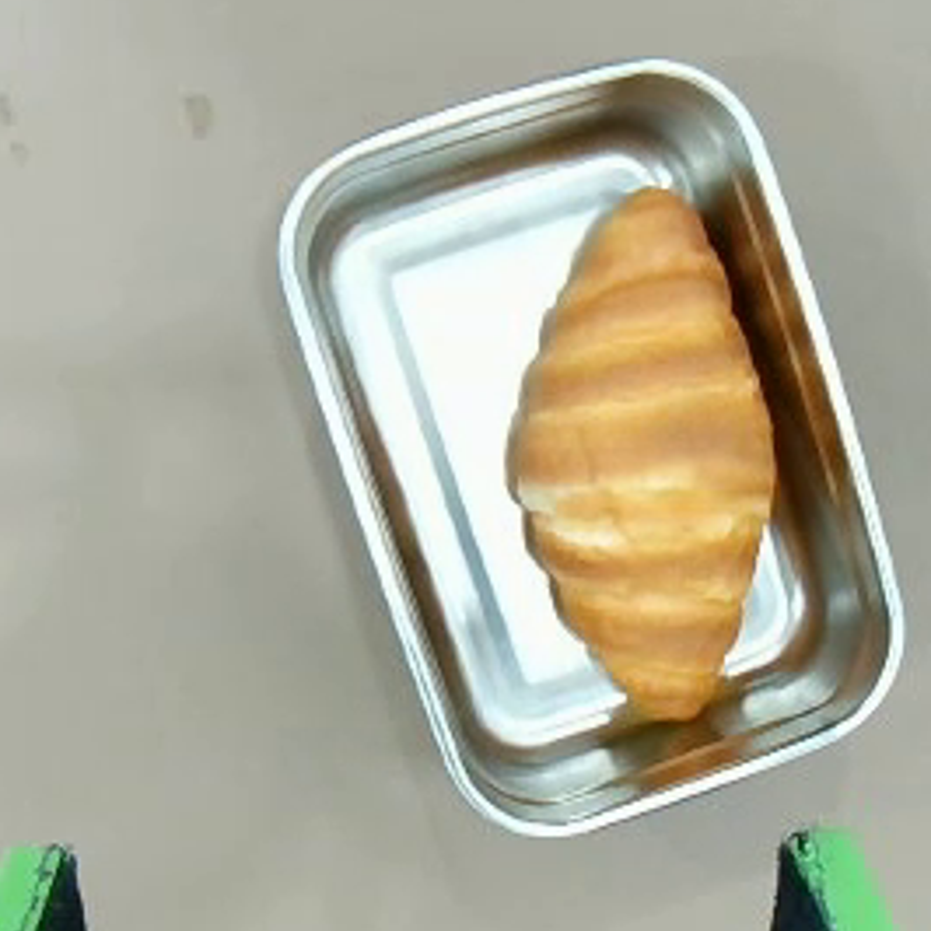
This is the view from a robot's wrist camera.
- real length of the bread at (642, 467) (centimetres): 12
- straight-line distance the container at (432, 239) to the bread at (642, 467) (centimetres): 9
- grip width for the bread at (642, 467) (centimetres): 7
